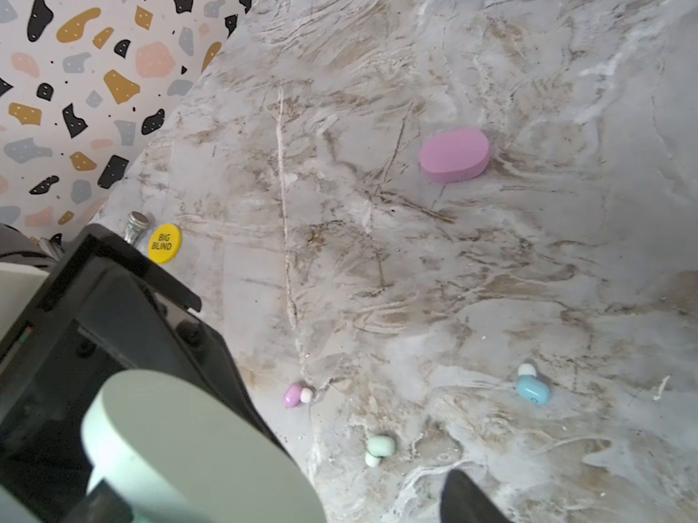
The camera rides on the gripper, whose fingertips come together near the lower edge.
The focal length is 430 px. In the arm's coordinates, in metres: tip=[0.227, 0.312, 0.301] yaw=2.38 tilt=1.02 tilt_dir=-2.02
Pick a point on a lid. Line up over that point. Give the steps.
Lid: pixel (211, 467)
Going straight down, the gripper lands at: (287, 495)
Offset right in the picture ≈ -0.011 m
Offset up in the picture ≈ 0.005 m
Picture right, in the arm's axes = (cos(yaw), sin(yaw)) = (cos(2.38), sin(2.38)) = (-0.724, 0.690)
Picture up, in the arm's axes = (-sin(yaw), cos(yaw)) = (-0.690, -0.724)
Move = offset right × picture right + offset up × picture up = -0.011 × (-0.724, 0.690) + 0.005 × (-0.690, -0.724) = (0.005, -0.011) m
Goal = tip + move = (0.227, 0.312) + (0.005, -0.011) = (0.232, 0.301) m
Distance to move = √(0.005² + (-0.011)²) = 0.012 m
Lined up before moving (within 0.02 m)? 0.012 < 0.02, so yes
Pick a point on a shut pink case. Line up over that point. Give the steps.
Shut pink case: pixel (454, 152)
Going straight down, the gripper lands at: (287, 495)
Offset right in the picture ≈ 0.043 m
Offset up in the picture ≈ 0.254 m
Picture right, in the arm's axes = (cos(yaw), sin(yaw)) = (cos(2.38), sin(2.38)) = (-0.724, 0.690)
Picture up, in the arm's axes = (-sin(yaw), cos(yaw)) = (-0.690, -0.724)
Move = offset right × picture right + offset up × picture up = 0.043 × (-0.724, 0.690) + 0.254 × (-0.690, -0.724) = (-0.206, -0.154) m
Goal = tip + move = (0.227, 0.312) + (-0.206, -0.154) = (0.021, 0.158) m
Distance to move = √((-0.206)² + (-0.154)²) = 0.257 m
Lined up before moving (within 0.02 m)? 0.257 ≥ 0.02, so no
